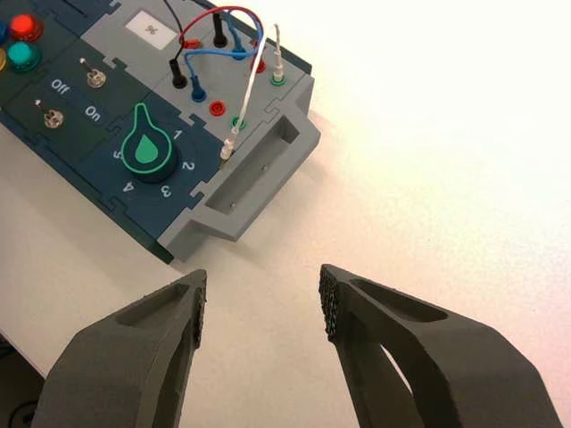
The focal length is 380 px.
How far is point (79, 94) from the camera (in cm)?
34.9
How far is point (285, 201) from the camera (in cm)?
40.0
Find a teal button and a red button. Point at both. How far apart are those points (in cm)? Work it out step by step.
Teal button: pixel (25, 55), depth ≈ 35.7 cm
Red button: pixel (25, 24), depth ≈ 36.6 cm
Gap in the image plane ≈ 3.5 cm
Depth gap = 36.6 − 35.7 = 0.9 cm
Total distance = √(gap in the image plane² + depth gap²) = √(3.5² + 0.9²) = 3.6 cm
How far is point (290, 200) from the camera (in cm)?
40.1
